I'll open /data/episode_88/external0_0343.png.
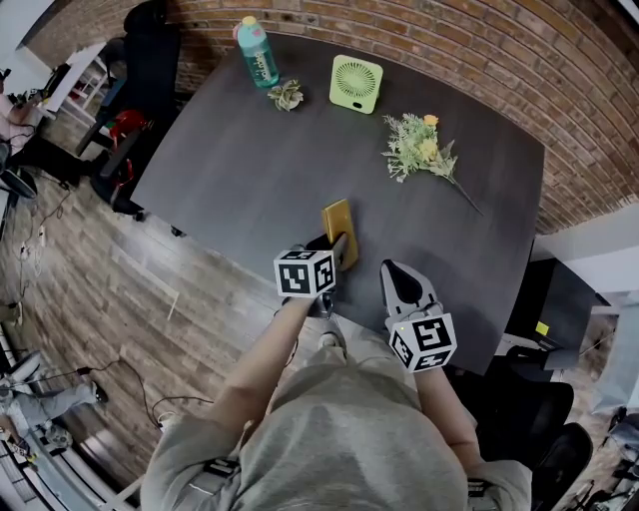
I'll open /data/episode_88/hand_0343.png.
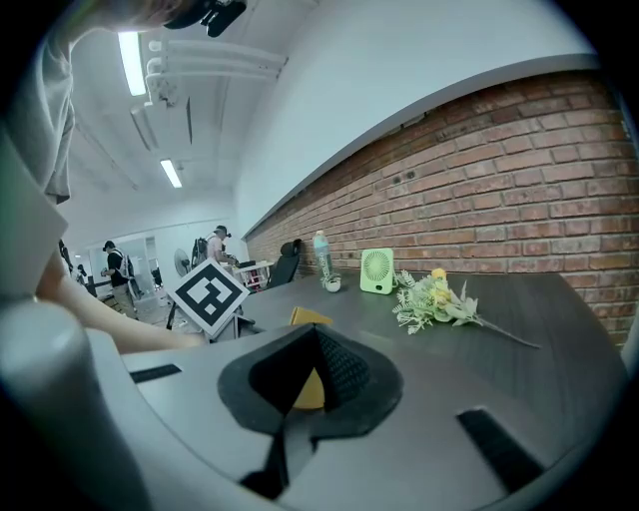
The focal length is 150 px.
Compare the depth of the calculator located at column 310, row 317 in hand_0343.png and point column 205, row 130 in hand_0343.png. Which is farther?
Point column 205, row 130 in hand_0343.png
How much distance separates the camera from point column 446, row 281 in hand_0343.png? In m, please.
0.29m
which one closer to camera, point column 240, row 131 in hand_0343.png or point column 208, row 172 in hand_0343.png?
Point column 240, row 131 in hand_0343.png
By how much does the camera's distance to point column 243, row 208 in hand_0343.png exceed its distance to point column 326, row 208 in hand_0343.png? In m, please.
1.89m
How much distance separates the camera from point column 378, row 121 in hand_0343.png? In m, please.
0.50m
